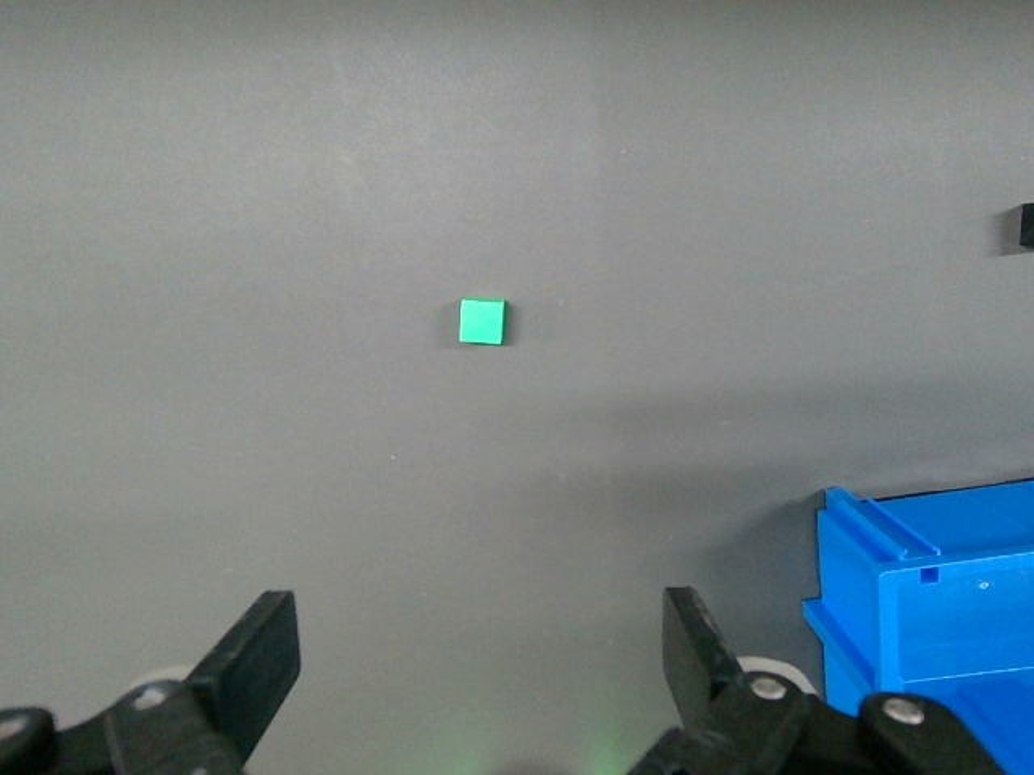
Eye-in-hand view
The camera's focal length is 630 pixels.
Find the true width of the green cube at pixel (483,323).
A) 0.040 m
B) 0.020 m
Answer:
A) 0.040 m
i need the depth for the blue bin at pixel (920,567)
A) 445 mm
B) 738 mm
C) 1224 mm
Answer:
A) 445 mm
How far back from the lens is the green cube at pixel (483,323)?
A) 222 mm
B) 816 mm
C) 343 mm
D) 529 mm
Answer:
D) 529 mm
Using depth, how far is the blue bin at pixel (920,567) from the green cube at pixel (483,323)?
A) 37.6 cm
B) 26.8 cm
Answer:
A) 37.6 cm
